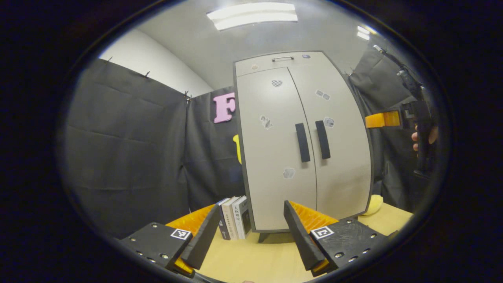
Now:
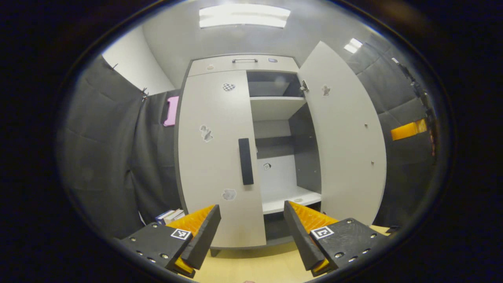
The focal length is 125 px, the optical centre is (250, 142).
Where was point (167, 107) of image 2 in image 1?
[214, 106]
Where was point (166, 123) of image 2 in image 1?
[216, 120]
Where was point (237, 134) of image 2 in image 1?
[292, 121]
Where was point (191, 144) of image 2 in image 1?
[254, 133]
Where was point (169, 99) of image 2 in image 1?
[214, 98]
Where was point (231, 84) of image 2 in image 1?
[278, 80]
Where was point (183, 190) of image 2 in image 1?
[248, 172]
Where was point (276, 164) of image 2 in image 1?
hidden
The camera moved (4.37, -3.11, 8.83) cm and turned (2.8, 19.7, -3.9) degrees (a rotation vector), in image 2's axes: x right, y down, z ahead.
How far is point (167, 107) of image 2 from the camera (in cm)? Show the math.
Same point in image 1: (214, 106)
Lens distortion: too large to triangulate
Depth by eye ≈ 89.5 cm
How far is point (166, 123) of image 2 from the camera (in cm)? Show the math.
Same point in image 1: (216, 120)
Lens distortion: too large to triangulate
Depth by eye ≈ 86.1 cm
